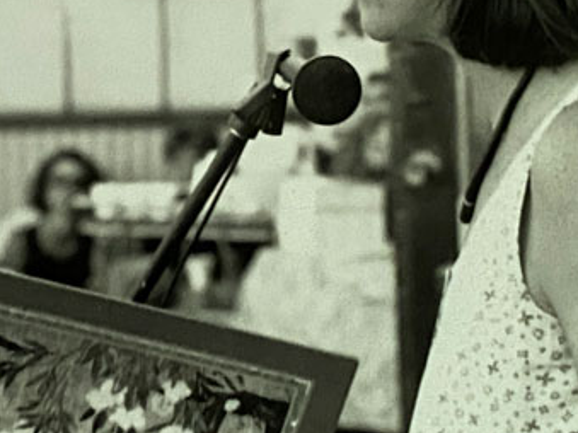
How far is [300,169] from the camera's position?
3868mm

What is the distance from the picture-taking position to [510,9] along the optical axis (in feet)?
4.21

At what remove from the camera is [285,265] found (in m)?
3.89

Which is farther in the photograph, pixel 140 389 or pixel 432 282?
pixel 432 282

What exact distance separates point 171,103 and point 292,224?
1.85 meters

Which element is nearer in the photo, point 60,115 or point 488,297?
point 488,297

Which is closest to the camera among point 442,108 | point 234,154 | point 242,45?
point 234,154

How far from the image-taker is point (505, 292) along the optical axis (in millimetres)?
1211

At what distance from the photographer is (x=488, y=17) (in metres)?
1.29

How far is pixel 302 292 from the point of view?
3854 millimetres

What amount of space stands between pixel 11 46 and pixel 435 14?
444 cm

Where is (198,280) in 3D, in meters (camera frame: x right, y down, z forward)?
(-0.19, 0.13, 4.08)

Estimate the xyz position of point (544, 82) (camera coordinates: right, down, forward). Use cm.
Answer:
(17, -9, 131)

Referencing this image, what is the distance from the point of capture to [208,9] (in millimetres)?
5597

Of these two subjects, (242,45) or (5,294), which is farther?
(242,45)

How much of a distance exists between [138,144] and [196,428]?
164 inches

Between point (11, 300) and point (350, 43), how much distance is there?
253cm

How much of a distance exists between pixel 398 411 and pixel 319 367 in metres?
2.33

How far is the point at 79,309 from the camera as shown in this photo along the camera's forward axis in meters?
1.28

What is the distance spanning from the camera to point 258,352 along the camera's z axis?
1284 millimetres

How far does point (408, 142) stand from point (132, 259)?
0.96m

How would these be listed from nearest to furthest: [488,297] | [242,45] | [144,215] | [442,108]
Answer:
[488,297] < [442,108] < [144,215] < [242,45]

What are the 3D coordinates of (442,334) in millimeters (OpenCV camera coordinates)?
(102, 78, 1285)
